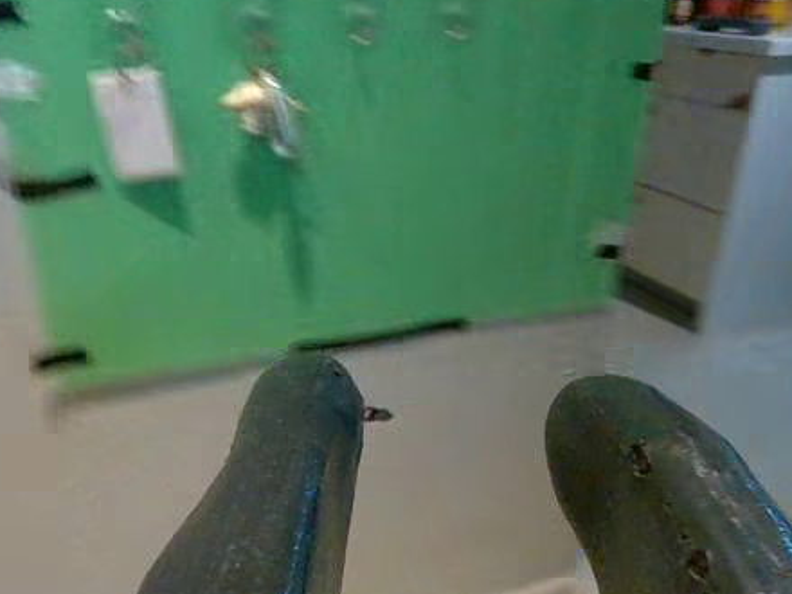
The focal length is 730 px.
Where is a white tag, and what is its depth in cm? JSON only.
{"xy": [128, 96], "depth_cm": 52.1}
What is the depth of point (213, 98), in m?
0.550
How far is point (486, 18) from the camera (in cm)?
60.5
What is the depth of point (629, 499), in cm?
7.7
